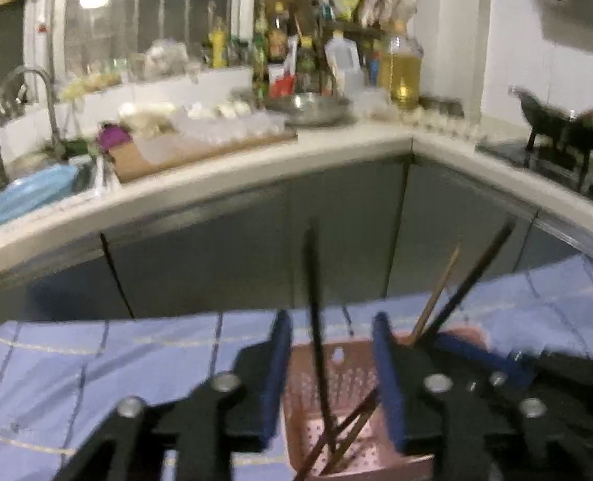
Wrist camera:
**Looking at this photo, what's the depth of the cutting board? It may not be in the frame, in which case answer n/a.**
About 59.0cm from the camera.

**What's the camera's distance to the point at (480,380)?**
Roughly 11.0cm.

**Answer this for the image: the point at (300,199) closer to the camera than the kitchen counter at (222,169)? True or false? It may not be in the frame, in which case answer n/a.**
False

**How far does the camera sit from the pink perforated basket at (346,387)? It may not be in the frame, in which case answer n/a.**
The pink perforated basket at (346,387) sits about 24.0cm away.

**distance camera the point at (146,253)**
I'd say 51.7cm.

